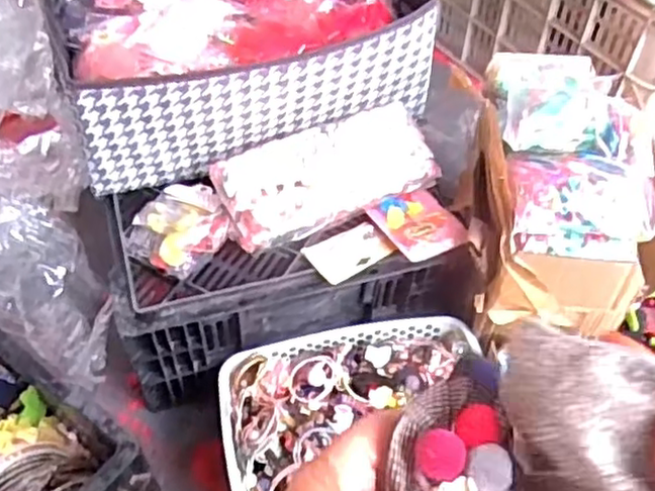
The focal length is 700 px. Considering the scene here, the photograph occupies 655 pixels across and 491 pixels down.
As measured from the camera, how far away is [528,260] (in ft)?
2.25

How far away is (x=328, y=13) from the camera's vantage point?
0.77 m

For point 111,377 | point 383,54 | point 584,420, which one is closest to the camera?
point 584,420

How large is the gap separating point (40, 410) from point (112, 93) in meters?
0.31

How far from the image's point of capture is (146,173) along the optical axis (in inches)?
30.58

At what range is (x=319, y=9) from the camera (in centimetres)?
77.1

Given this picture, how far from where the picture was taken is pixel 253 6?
77.3cm

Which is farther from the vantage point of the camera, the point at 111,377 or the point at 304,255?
the point at 111,377

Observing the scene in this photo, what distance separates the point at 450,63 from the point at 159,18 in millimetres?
685

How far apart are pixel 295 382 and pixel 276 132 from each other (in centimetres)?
27.7

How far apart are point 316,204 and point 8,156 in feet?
1.84

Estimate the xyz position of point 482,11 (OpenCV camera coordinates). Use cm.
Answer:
(25.8, -38.9, 116.5)

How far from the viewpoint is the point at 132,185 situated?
2.568 feet

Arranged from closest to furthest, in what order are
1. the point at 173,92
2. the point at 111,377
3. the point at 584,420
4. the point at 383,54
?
1. the point at 584,420
2. the point at 173,92
3. the point at 383,54
4. the point at 111,377

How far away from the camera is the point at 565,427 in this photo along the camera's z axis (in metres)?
0.26

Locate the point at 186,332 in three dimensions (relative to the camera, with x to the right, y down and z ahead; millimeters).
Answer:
(-149, 93, 746)

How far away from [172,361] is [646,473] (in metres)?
0.60

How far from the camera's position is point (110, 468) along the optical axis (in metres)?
0.56

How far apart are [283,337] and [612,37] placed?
2.066 feet

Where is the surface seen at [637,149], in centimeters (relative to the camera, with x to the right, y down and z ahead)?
(30.3, -9.4, 68.4)

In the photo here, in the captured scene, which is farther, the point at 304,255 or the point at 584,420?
the point at 304,255

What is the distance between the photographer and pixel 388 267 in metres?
0.75

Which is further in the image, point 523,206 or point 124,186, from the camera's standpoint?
point 124,186
